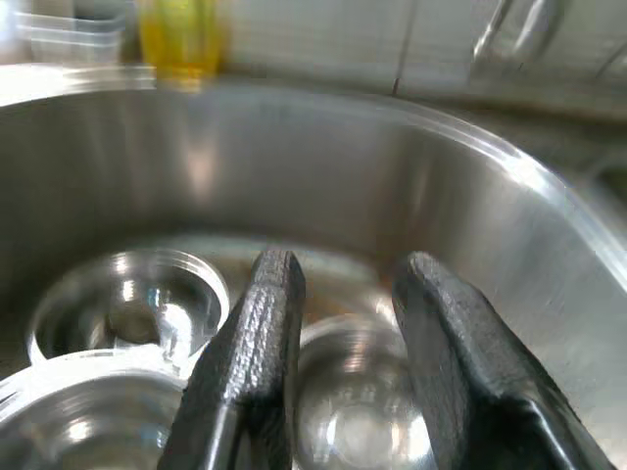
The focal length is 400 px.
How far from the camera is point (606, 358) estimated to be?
0.666 ft

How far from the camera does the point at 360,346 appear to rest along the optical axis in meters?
0.338

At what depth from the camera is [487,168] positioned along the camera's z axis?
1.042 feet

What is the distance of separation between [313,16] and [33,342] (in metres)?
0.374

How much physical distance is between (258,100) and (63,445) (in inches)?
11.93

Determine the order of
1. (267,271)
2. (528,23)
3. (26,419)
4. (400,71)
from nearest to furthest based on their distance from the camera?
(267,271) < (26,419) < (528,23) < (400,71)

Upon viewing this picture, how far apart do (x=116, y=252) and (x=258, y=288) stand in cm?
38.5

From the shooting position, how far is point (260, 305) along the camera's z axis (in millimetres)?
70

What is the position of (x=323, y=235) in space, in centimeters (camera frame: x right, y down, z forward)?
(1.3, 0.6, 44.7)

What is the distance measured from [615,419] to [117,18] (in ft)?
1.589

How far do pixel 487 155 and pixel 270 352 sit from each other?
30.7cm

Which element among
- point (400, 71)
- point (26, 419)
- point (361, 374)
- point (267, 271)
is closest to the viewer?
point (267, 271)

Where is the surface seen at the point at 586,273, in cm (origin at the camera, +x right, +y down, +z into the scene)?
(15.9, 2.5, 22.8)

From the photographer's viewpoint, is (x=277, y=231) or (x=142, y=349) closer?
(x=142, y=349)

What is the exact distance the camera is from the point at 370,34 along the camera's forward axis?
38.4cm

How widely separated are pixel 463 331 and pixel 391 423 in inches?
11.25

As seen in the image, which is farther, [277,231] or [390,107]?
[277,231]

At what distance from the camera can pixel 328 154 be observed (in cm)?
39.3

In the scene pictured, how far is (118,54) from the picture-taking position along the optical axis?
0.360 meters

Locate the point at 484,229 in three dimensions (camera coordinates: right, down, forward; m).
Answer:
(0.139, -0.001, 0.320)

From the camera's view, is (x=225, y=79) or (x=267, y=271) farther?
(x=225, y=79)

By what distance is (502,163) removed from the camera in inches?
12.16

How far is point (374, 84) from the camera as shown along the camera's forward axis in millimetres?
402
